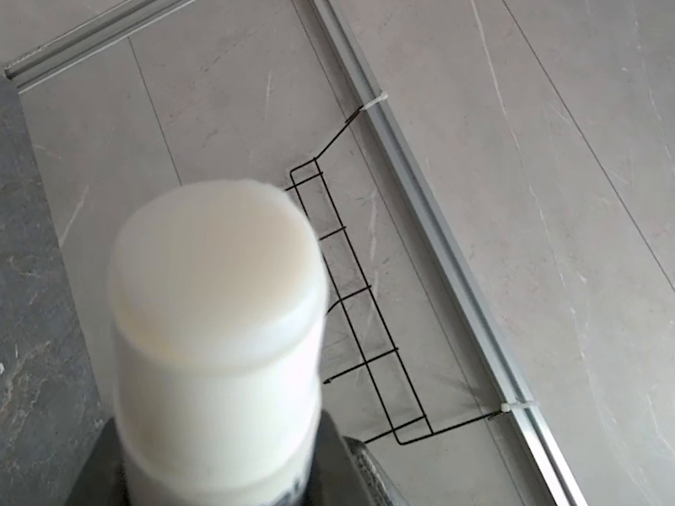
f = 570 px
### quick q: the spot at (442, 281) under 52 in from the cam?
yes

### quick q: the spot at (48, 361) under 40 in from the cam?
yes

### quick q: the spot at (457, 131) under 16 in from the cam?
no

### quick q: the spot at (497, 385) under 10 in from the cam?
no

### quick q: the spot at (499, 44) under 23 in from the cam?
no

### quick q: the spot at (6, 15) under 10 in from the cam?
no

